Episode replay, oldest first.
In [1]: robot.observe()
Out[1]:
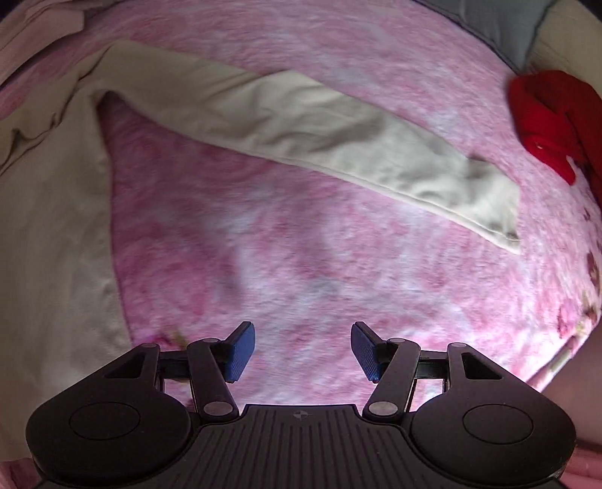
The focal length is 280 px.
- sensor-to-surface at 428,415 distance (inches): 2.0
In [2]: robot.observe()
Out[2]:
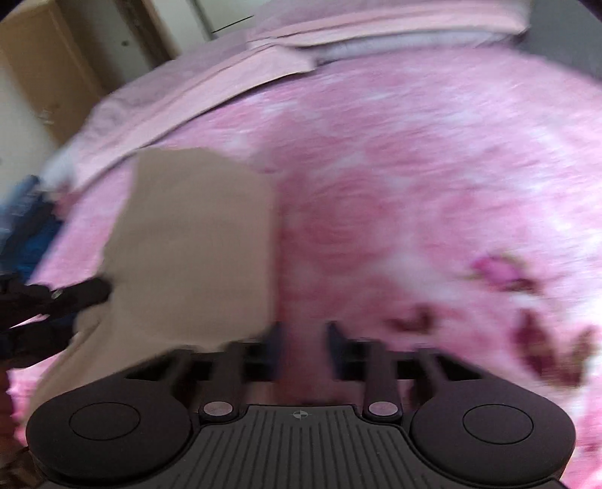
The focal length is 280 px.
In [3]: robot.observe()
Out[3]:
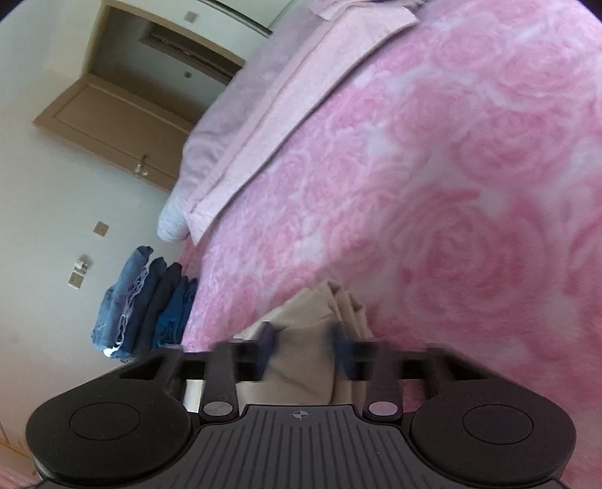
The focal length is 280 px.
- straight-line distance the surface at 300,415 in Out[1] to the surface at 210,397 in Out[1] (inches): 0.9
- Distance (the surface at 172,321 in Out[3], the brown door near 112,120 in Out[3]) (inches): 66.8
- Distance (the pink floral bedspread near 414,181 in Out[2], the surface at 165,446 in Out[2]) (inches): 10.5
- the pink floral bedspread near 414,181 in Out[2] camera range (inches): 9.5
